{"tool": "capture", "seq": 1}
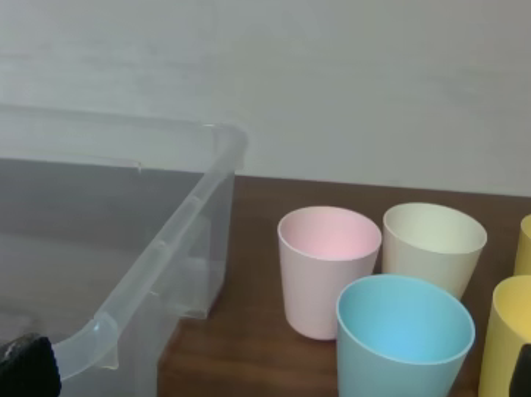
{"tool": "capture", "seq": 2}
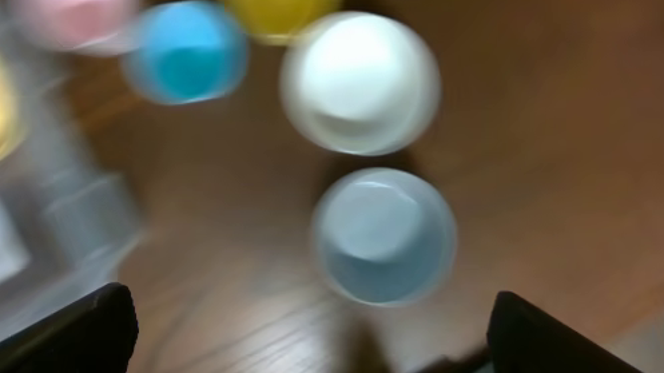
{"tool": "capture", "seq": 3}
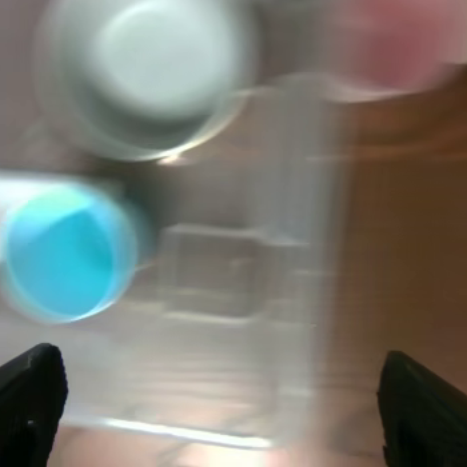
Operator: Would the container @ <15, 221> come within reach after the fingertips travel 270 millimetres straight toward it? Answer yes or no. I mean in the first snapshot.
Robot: No.
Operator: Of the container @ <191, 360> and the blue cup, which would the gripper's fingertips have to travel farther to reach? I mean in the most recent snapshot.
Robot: The container.
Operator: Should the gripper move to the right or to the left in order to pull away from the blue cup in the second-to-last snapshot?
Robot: Right.
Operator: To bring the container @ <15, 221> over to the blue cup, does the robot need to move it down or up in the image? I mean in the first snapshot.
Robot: Down.
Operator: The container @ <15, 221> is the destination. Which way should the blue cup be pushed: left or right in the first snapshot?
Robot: Left.
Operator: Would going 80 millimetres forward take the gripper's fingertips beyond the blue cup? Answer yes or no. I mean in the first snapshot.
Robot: No.
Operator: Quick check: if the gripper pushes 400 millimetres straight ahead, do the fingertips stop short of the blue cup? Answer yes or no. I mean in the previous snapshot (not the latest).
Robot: No.
